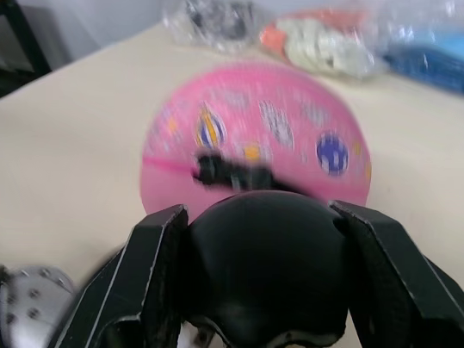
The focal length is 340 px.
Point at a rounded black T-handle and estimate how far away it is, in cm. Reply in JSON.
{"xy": [265, 257], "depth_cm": 7.2}
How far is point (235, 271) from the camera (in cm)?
7.1
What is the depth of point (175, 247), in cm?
8.1
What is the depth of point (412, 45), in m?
0.486
